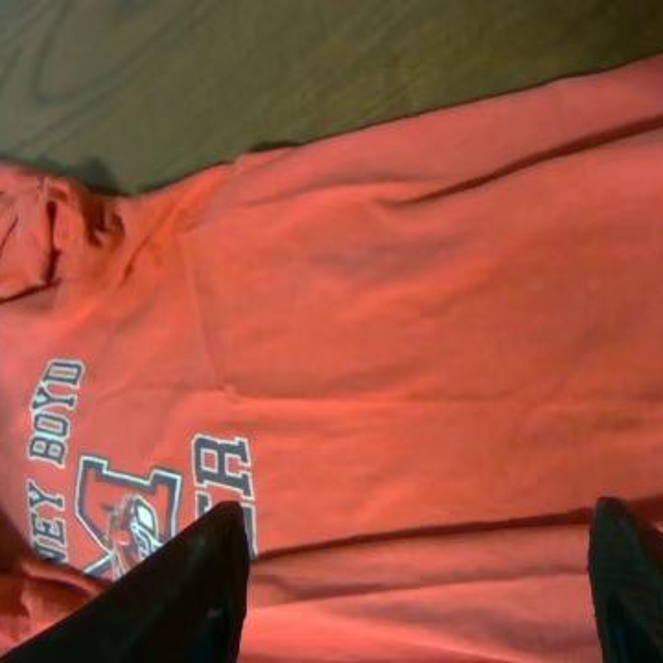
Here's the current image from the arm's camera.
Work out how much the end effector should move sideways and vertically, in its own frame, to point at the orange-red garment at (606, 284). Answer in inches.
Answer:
The gripper should go 3.3 inches right and 0.8 inches down.
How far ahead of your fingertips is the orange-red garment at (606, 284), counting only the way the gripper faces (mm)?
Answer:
The orange-red garment at (606, 284): 176 millimetres.
